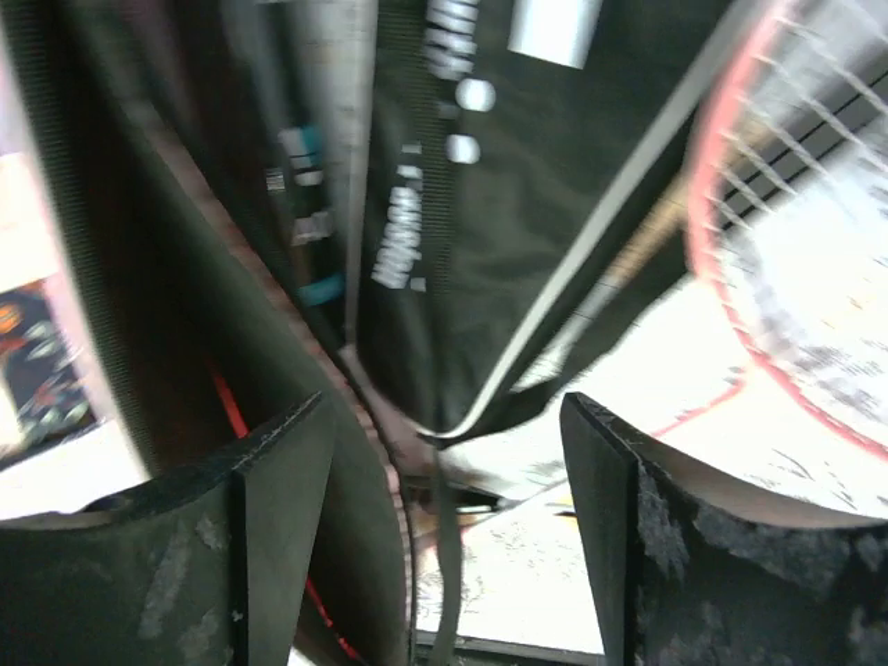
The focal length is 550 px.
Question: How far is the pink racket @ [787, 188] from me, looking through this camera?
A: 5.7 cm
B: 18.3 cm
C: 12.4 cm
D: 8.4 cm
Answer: B

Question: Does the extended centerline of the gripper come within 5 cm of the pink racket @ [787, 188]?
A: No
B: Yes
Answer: A

